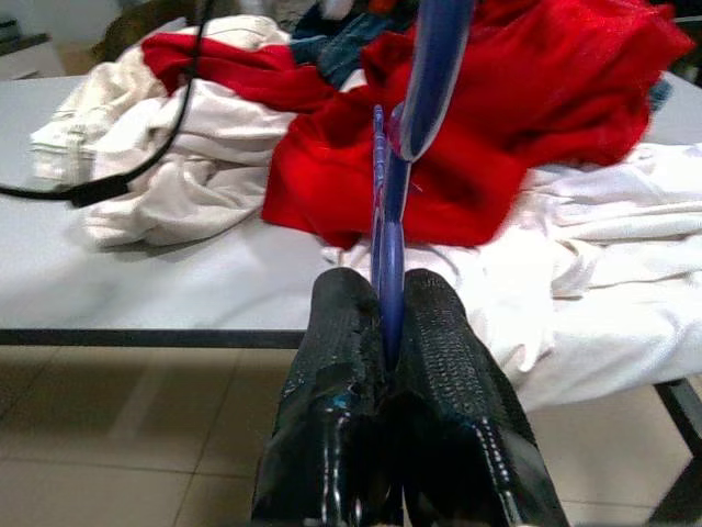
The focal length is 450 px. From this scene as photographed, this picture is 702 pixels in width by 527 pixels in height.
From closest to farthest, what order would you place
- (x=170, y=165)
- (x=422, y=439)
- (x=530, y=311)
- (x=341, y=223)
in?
(x=422, y=439), (x=530, y=311), (x=341, y=223), (x=170, y=165)

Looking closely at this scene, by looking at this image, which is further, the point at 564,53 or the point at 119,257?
the point at 119,257

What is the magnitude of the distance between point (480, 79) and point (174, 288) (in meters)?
0.239

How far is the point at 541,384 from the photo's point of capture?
0.233 m

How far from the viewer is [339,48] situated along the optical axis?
1.283 feet

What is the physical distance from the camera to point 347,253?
11.97 inches

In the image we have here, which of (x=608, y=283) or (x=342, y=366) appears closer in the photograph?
(x=342, y=366)

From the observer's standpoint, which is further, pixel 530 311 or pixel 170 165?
pixel 170 165

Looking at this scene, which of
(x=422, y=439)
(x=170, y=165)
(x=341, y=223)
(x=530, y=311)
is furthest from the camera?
(x=170, y=165)

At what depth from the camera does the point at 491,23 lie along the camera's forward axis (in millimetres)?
275

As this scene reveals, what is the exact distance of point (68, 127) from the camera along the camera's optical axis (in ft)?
1.422

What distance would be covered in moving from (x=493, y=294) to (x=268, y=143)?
0.247 m

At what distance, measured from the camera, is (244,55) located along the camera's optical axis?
39.9 cm

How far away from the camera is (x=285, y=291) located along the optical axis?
0.290 m

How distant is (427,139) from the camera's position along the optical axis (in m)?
0.065

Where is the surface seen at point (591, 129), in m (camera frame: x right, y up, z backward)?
(0.156, 0.084, -0.283)

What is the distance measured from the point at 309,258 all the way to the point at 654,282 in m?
0.213

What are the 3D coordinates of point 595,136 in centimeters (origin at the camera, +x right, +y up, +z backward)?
(15.7, 7.9, -28.2)

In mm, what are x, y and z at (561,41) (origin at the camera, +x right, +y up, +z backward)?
(121, 125, -252)

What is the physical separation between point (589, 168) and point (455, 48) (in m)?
0.290

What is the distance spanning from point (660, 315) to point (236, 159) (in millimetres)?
332

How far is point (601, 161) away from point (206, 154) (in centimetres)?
31.1

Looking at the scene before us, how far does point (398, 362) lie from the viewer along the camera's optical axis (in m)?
0.069
